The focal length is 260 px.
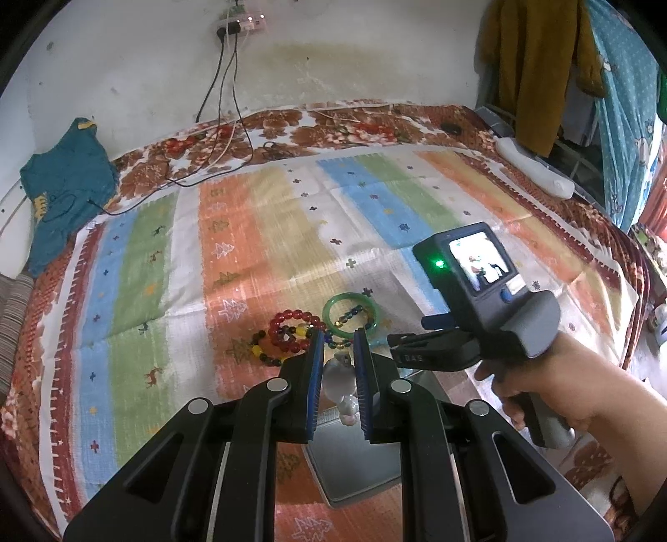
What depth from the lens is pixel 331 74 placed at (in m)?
0.77

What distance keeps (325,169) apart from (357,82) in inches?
22.04

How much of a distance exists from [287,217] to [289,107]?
615 mm

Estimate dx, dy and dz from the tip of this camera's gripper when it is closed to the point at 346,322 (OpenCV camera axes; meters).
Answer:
(0.011, 0.029, 0.207)

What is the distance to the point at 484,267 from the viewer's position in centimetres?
17.0

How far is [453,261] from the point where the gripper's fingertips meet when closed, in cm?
9.8

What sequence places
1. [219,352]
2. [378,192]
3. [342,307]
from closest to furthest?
1. [219,352]
2. [342,307]
3. [378,192]

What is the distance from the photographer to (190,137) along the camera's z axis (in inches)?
27.79

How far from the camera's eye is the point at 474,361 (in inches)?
6.04

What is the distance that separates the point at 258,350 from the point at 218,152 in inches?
25.71

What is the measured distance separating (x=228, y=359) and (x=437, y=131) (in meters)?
1.04

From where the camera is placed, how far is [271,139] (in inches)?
28.21

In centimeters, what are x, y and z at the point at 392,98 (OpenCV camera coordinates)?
(23.9, -77.7, 91.3)

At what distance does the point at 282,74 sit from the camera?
0.71 metres

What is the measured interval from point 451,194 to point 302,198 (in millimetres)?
370

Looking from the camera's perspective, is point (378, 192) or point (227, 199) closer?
point (227, 199)

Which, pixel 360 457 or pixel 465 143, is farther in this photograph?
pixel 465 143

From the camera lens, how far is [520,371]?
126 mm

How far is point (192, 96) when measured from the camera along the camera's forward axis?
25.16 inches

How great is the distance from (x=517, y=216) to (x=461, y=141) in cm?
49.5

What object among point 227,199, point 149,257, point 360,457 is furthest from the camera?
point 227,199

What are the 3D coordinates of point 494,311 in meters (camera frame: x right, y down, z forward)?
(0.106, 0.025, 0.150)

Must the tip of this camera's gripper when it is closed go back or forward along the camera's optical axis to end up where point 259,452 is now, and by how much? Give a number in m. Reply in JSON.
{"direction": "back", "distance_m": 0.082}

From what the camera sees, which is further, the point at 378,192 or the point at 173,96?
the point at 173,96

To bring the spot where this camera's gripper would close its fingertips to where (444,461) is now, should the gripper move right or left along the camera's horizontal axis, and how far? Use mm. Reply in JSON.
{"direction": "right", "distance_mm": 25}

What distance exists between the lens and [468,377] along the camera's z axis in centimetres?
27.3

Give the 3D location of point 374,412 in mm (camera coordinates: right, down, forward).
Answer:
(11, 42, 70)
